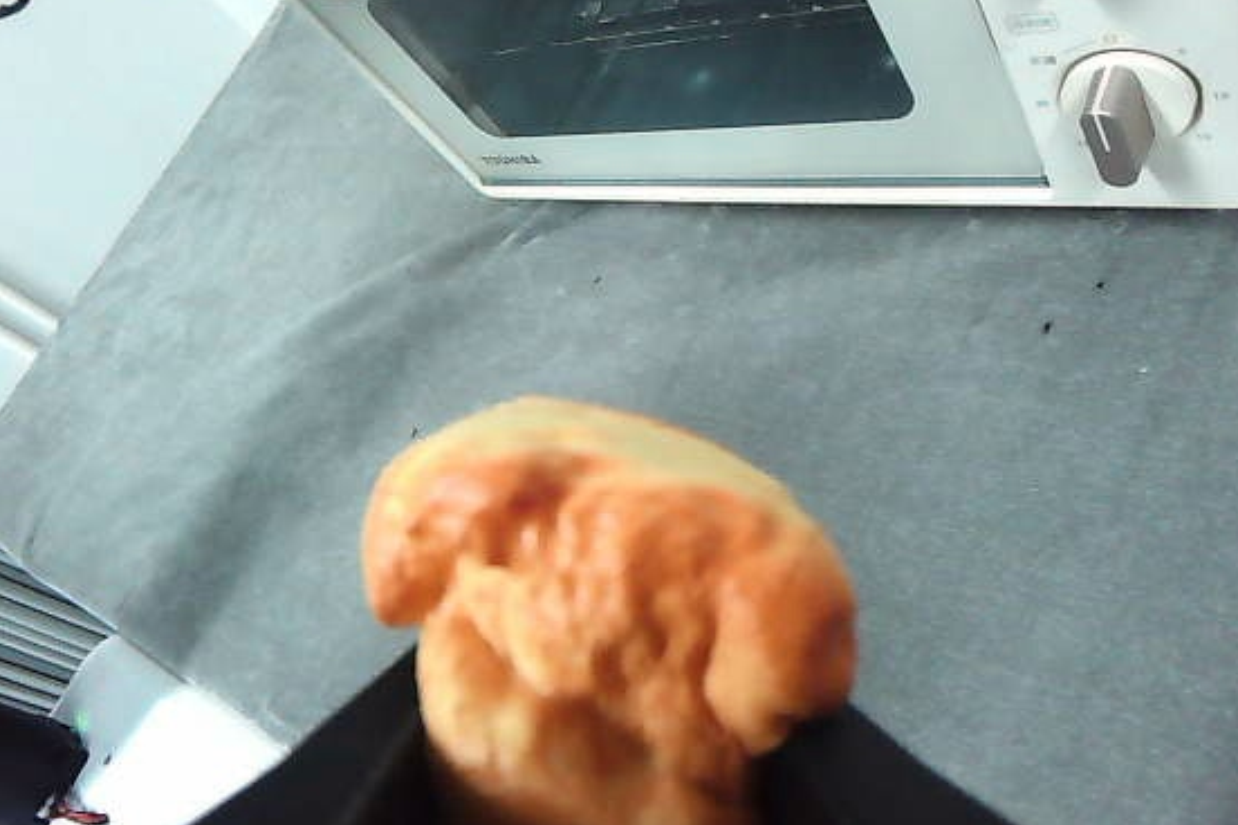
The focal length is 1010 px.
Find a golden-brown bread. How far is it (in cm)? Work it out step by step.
Location: (633, 608)
Opposite edges: (365, 581), (780, 741)
Span in the image = sqrt((780 - 365)^2 + (741 - 581)^2) = 445 px
Physical span: about 3.9 cm
Depth = focal length * physical span / span in the image = 1010 * 3.9 / 445 = 8.9 cm
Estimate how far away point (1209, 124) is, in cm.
28.1
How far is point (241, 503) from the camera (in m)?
0.57
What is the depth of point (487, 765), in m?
0.08
